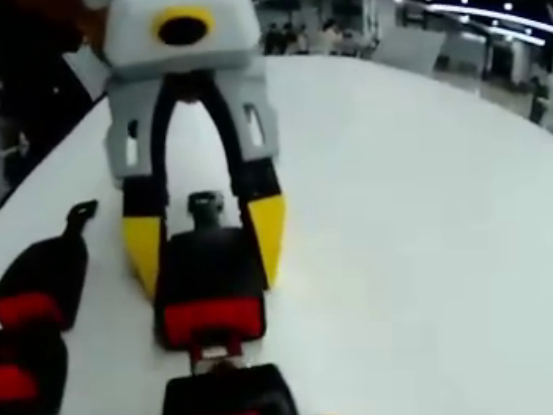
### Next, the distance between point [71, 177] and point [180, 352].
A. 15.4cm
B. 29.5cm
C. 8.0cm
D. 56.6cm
B. 29.5cm

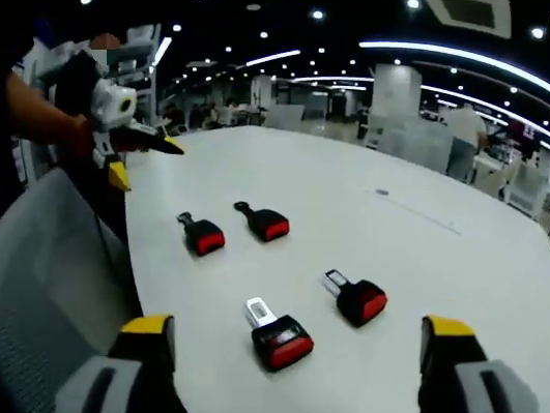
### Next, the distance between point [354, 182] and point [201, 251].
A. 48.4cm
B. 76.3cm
A. 48.4cm

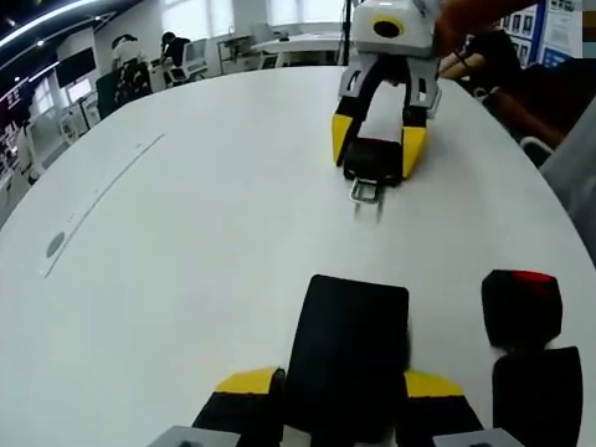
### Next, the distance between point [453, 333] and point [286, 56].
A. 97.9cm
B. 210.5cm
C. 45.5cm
B. 210.5cm

